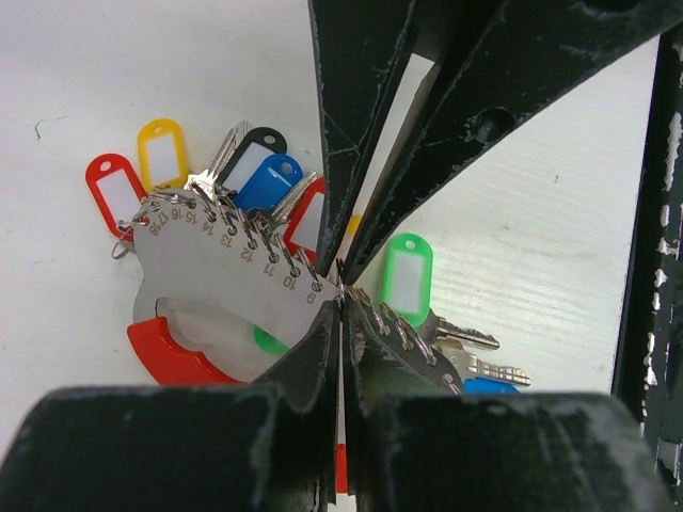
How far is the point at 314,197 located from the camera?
0.677 feet

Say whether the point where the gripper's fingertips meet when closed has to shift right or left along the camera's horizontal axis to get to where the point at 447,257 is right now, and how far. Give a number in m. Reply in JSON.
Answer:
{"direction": "right", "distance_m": 0.051}

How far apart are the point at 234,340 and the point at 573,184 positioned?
0.188m

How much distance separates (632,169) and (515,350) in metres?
0.119

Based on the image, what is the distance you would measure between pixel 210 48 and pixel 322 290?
0.516 ft

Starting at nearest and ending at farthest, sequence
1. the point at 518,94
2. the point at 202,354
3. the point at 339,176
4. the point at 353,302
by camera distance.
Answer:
1. the point at 518,94
2. the point at 339,176
3. the point at 353,302
4. the point at 202,354

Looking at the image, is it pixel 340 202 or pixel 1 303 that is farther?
pixel 1 303

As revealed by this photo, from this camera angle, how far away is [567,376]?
0.195 metres

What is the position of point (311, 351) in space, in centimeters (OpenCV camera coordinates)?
(-0.9, 2.2, 9.6)

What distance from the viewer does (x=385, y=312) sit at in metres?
0.154

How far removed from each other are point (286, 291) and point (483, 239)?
4.20 inches

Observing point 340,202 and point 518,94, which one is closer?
point 518,94

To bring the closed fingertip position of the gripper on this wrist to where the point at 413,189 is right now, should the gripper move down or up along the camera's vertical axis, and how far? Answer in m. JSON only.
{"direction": "up", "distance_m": 0.036}

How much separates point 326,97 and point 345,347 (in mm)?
58

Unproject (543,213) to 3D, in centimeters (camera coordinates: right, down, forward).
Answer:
(10.0, -2.1, 21.2)

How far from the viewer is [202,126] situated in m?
0.213

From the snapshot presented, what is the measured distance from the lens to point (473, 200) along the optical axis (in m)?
0.212

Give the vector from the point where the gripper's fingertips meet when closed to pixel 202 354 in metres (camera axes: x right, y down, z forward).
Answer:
(-0.061, 0.024, 0.032)

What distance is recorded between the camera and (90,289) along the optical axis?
19.3cm

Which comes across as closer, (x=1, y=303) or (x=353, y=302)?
(x=353, y=302)

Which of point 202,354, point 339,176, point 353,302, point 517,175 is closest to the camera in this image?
point 339,176

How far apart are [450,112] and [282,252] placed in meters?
0.089

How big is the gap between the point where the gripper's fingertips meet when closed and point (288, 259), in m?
0.027

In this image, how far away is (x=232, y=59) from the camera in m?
0.222

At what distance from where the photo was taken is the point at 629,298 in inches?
8.07

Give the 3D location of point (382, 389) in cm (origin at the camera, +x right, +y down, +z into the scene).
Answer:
(0.6, 2.4, 7.4)

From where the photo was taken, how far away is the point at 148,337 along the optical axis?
178 mm
